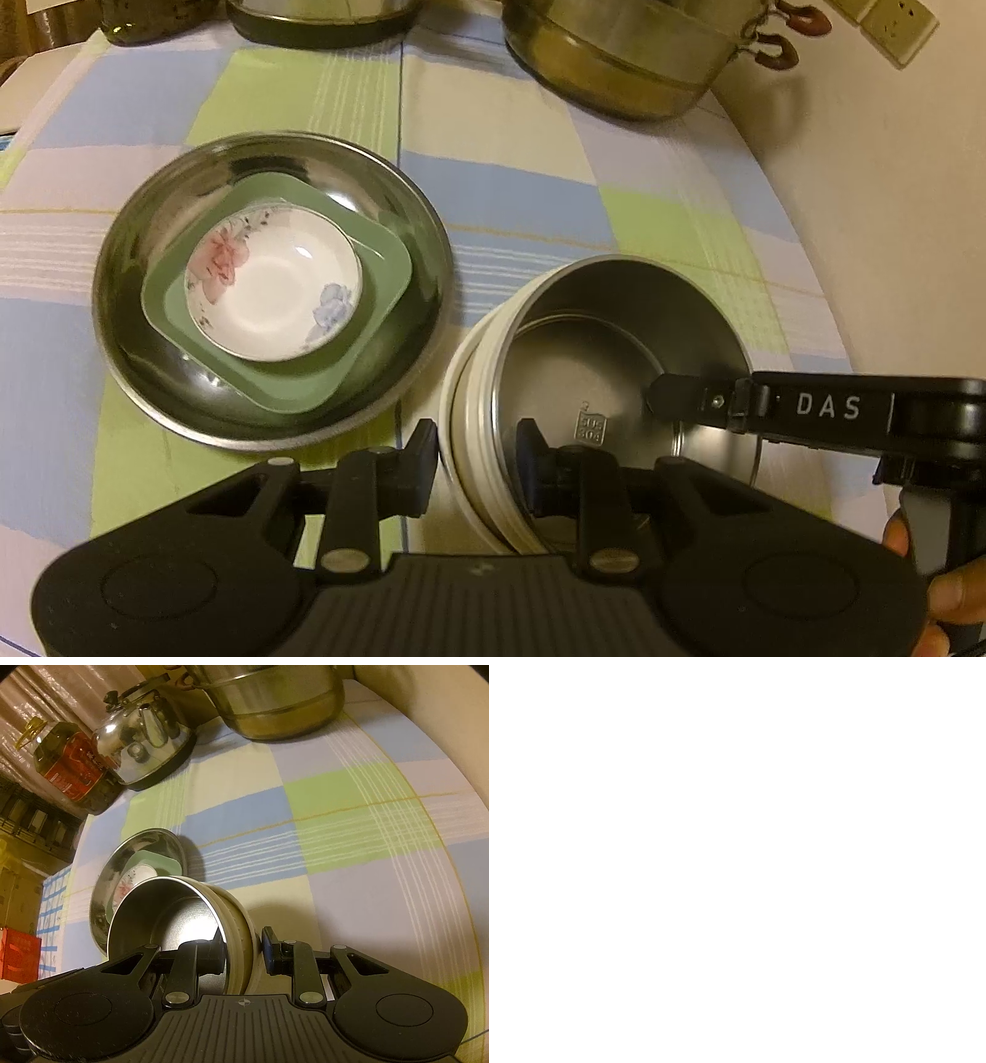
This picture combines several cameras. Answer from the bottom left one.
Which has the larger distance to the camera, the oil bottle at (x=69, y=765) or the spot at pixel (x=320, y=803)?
the oil bottle at (x=69, y=765)
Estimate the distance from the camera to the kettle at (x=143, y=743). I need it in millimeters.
387 mm
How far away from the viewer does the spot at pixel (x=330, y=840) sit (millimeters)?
253 mm
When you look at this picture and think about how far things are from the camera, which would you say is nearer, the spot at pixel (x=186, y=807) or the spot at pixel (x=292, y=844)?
the spot at pixel (x=292, y=844)
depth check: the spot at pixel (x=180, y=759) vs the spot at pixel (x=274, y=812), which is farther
the spot at pixel (x=180, y=759)
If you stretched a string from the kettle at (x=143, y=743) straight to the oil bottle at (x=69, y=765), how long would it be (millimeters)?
214 mm
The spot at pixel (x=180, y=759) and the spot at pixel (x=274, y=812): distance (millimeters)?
293 mm
